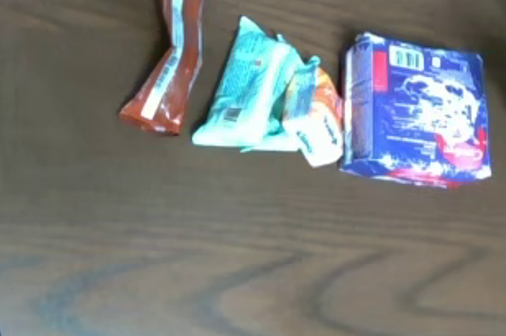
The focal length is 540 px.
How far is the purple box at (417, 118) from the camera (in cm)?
48.0
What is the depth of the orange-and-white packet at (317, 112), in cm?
46.1
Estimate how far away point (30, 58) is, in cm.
42.0
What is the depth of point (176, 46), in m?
0.425
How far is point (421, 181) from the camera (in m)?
0.480
